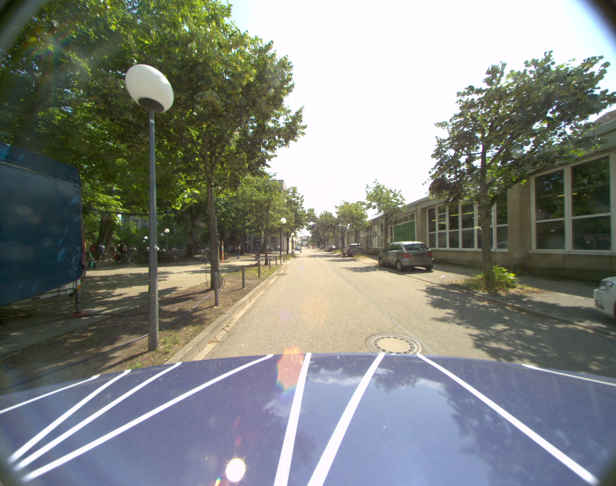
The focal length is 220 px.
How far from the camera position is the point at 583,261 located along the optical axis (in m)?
7.11

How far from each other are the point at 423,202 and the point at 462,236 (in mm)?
4136

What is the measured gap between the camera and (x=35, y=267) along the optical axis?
12.1 feet

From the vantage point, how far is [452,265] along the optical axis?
13.4 metres

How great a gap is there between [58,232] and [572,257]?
1412cm

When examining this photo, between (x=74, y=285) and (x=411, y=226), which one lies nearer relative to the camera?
(x=74, y=285)

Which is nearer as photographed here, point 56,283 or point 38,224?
point 38,224

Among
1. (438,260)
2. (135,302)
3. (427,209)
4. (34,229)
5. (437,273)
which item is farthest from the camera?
(427,209)

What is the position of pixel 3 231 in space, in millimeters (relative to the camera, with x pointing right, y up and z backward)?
(-4685, 206, -3314)

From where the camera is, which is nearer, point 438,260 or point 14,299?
point 14,299

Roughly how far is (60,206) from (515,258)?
564 inches

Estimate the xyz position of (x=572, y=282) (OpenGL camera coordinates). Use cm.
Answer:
(907, -127, -746)

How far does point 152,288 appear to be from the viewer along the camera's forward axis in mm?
7945

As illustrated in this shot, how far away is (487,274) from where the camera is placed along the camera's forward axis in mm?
6852

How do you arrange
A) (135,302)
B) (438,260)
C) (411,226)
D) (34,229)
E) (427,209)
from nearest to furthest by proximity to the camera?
(34,229), (135,302), (438,260), (427,209), (411,226)

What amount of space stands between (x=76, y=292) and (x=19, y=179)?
2207 millimetres

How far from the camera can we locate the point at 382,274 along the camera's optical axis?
1147 cm

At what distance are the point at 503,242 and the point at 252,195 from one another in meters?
15.9

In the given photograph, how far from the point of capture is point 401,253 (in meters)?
11.4

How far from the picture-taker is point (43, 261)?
3.82 meters

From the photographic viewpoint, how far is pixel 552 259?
799 centimetres

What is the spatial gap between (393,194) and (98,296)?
17.3 meters

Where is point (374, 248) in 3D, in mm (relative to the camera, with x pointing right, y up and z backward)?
(8817, -439, -29321)
